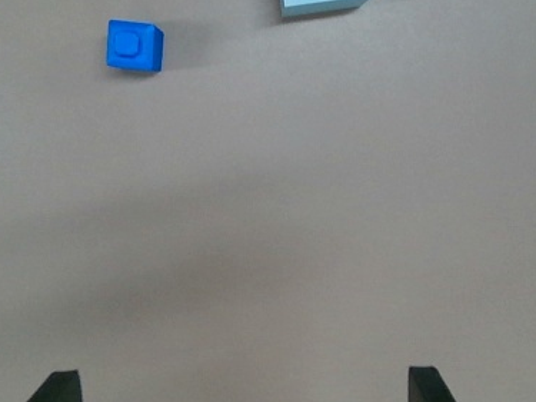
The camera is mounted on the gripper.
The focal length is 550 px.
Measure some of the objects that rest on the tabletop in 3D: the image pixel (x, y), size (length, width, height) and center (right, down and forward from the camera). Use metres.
- small blue cube: [132, 46]; [0.048, 0.048, 0.073]; [-0.135, -0.159, 0.576] m

